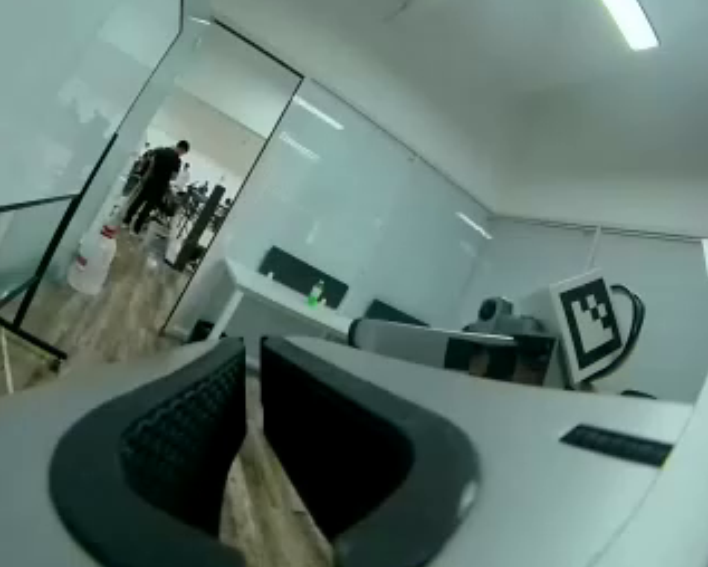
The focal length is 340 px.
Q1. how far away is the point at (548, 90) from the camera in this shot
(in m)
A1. About 3.069 m.

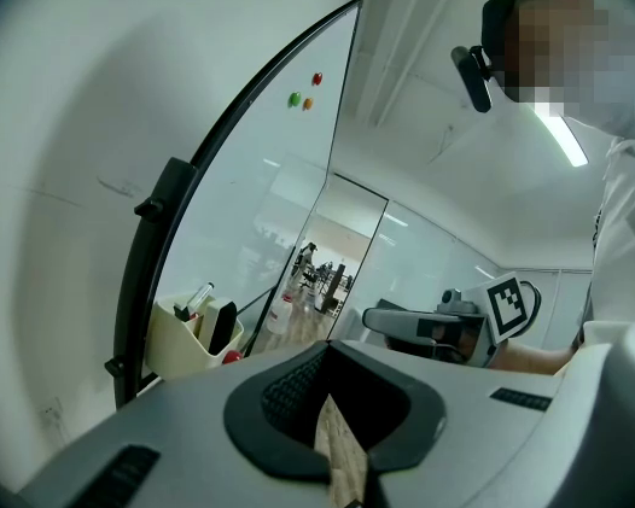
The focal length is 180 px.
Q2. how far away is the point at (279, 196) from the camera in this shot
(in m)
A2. About 0.511 m.

